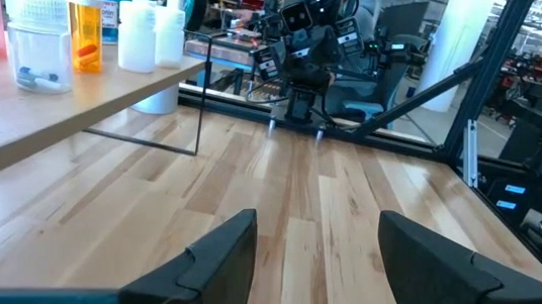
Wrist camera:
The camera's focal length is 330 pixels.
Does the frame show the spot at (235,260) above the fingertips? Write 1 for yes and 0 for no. 0
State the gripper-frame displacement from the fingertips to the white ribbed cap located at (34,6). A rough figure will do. 174 mm left; 82 mm up; 130 mm forward
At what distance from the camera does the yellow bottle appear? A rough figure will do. Roughly 284 mm
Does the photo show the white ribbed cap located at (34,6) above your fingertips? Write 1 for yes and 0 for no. 1
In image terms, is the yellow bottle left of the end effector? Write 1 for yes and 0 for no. 1
